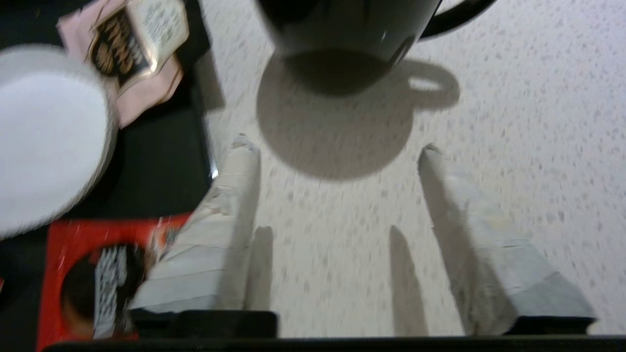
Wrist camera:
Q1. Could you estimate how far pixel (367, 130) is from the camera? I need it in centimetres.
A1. Approximately 17.8cm

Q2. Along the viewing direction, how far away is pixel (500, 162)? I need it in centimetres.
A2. Approximately 17.5cm

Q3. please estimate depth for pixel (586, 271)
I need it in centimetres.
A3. Approximately 16.2cm

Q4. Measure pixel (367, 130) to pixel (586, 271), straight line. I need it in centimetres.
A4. Approximately 13.4cm

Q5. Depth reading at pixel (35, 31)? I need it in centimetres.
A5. Approximately 19.8cm

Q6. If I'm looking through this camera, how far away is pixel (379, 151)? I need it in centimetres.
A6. Approximately 17.5cm

